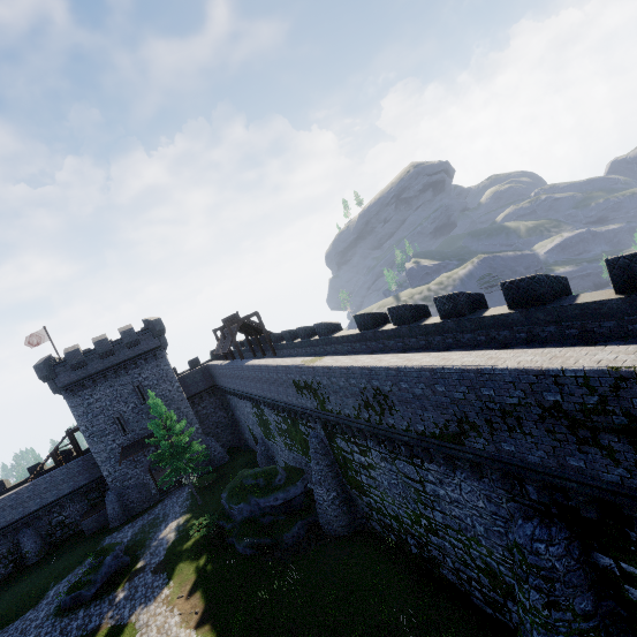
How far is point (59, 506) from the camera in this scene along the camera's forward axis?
34681mm

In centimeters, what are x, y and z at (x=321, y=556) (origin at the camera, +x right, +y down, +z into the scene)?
(16, 1297, 1925)

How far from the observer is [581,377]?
22.9 feet

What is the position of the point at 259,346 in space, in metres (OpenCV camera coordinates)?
(-5.64, 2.79, 34.59)

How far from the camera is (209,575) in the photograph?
2112 cm

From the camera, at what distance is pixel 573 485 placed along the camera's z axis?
8.05 m

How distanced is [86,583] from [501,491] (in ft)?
90.7

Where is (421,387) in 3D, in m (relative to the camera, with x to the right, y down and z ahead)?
(2.99, 2.09, 10.92)

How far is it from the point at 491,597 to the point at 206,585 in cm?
1573

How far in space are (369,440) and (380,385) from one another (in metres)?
4.62

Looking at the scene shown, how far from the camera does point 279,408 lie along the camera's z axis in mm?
25751

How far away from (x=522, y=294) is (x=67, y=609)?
31.9m

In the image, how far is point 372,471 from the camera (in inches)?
671

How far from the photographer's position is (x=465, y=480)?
38.2 feet

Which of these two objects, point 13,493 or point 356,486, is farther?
point 13,493

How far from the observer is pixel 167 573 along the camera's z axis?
2273 cm

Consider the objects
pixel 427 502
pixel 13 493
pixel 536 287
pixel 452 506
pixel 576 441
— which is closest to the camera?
pixel 576 441

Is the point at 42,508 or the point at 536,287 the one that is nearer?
the point at 536,287

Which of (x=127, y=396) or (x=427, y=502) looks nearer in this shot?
(x=427, y=502)

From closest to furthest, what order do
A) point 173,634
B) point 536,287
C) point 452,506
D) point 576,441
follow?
point 576,441 < point 536,287 < point 452,506 < point 173,634

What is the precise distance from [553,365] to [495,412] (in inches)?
81.8

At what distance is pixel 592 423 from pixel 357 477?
13.7 meters

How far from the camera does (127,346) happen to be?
35477mm
